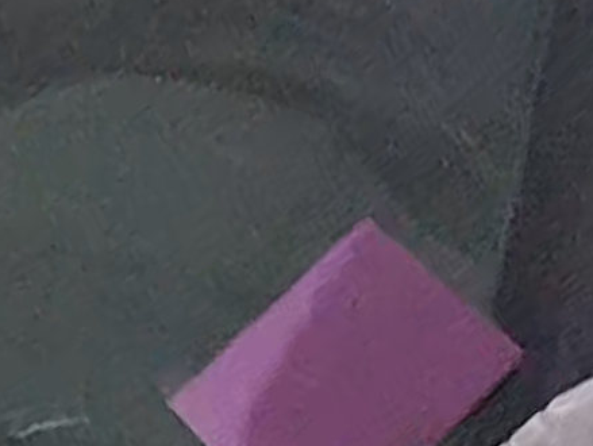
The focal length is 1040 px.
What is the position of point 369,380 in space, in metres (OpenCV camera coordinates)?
(0.036, 0.078, 0.512)

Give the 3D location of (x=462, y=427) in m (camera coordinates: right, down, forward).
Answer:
(0.080, 0.098, 0.492)

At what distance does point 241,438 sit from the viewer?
1.687 feet

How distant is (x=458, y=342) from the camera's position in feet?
1.651

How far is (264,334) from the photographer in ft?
1.761

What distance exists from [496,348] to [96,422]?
21.0cm

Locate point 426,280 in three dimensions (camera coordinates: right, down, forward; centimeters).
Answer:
(6.4, 2.9, 51.6)

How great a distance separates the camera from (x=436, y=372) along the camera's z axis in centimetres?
50.3

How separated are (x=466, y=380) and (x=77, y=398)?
8.30 inches

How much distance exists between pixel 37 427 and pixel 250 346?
125 mm

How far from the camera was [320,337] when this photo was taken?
523mm

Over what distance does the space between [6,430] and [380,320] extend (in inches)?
8.38

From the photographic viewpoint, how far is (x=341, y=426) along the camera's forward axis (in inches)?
19.94

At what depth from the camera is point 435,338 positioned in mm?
507

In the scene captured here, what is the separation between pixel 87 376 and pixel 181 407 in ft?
0.236

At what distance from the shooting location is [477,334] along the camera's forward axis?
0.501 m

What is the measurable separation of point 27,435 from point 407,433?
204 millimetres

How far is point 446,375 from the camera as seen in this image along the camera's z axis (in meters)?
0.501
